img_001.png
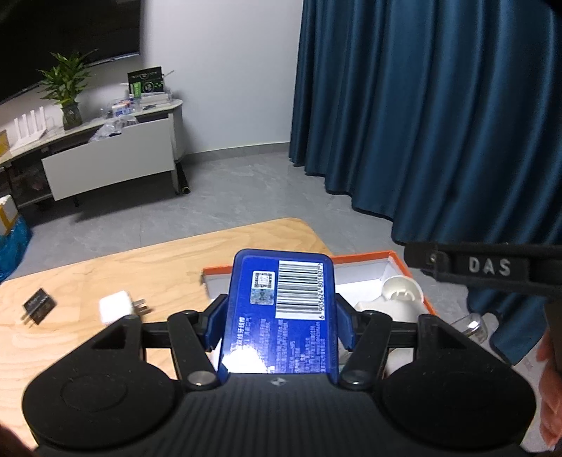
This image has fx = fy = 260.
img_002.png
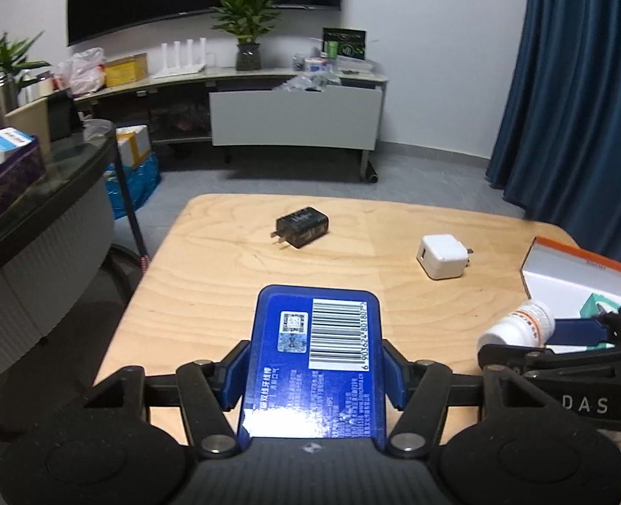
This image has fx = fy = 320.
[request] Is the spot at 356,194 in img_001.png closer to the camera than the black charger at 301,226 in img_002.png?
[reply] no
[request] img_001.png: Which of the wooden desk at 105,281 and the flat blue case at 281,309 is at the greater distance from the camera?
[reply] the wooden desk
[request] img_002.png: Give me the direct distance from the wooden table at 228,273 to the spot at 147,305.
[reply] approximately 3.2 inches
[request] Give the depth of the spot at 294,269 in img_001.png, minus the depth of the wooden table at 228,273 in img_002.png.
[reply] -5.9 inches
